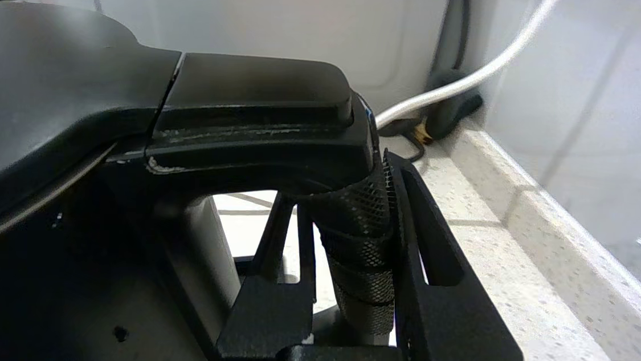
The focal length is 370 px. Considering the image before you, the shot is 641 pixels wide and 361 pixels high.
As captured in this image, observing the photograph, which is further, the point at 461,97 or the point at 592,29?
the point at 461,97

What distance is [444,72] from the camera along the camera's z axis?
0.377 metres

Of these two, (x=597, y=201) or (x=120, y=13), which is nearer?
(x=597, y=201)

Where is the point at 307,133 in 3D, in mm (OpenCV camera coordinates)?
(-3, -11, 85)

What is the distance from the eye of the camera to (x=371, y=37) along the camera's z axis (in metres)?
0.349

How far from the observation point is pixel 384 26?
0.346 meters

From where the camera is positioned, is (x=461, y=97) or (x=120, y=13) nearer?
(x=120, y=13)

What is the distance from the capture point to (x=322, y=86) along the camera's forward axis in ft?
0.312

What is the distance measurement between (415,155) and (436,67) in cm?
9.3

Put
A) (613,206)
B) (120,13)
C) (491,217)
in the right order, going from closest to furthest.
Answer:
(613,206) < (120,13) < (491,217)

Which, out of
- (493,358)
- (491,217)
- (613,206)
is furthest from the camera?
(491,217)

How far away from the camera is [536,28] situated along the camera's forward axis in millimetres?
237

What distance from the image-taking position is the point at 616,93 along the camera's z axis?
0.767ft

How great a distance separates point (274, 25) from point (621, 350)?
348 mm

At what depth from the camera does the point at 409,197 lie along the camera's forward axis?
116 millimetres

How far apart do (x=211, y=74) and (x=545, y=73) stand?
288mm

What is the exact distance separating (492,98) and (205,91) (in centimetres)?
33.8

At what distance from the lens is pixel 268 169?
8.4cm

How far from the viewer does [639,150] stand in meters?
0.223

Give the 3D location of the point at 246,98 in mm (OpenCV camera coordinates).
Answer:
(-17, -19, 85)

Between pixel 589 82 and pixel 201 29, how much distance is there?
30.0 cm

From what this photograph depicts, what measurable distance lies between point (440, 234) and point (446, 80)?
315mm

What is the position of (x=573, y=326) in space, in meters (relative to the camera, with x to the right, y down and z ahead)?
(0.176, 0.102, 0.252)
